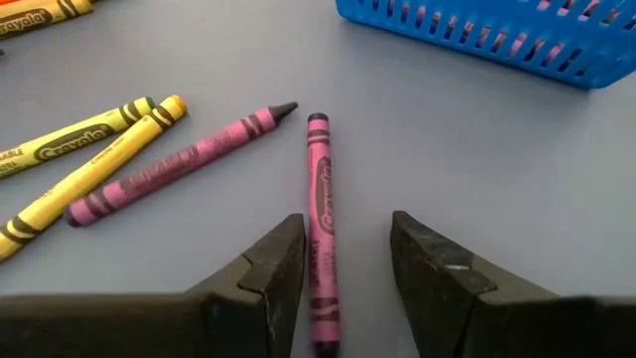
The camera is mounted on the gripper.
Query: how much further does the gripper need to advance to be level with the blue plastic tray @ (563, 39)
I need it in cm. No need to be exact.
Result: 4cm.
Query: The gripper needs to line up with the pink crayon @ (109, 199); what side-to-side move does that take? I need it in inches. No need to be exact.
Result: Left: 3in.
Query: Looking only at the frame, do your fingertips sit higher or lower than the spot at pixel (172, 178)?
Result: Lower.
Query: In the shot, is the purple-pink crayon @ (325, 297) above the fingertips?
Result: No.
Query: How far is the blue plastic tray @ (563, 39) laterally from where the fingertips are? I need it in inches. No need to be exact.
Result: Right: 3in.
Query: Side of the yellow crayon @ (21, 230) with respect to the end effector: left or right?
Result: Left.
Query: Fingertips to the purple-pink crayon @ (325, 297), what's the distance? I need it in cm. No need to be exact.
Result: 2cm.
